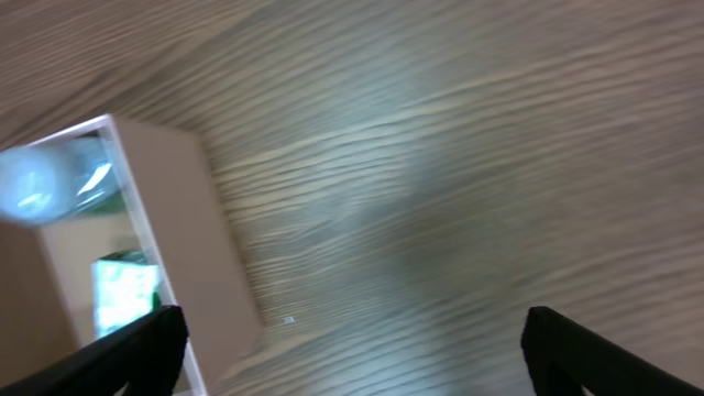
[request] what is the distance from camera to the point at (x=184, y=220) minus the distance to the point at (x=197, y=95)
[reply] -5.7 centimeters
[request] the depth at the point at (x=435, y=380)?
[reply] 30.3 centimeters
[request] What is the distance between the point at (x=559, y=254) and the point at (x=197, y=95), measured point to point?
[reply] 33.5 centimeters
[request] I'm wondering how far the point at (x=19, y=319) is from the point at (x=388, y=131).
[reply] 35.0 centimeters
